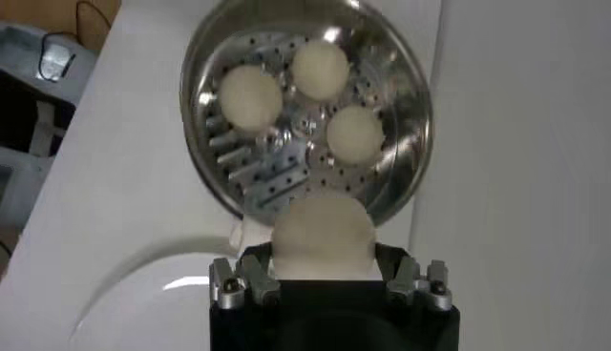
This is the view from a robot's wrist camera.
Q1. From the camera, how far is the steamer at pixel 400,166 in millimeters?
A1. 383mm

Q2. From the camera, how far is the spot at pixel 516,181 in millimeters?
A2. 432mm

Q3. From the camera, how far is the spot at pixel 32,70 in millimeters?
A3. 922mm

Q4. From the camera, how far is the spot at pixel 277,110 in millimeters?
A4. 362mm

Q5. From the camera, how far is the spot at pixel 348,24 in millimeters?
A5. 406mm

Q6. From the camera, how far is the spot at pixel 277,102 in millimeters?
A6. 359mm

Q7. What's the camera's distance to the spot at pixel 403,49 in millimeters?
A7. 384mm

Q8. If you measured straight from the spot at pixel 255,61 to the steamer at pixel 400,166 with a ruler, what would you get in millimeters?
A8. 227mm

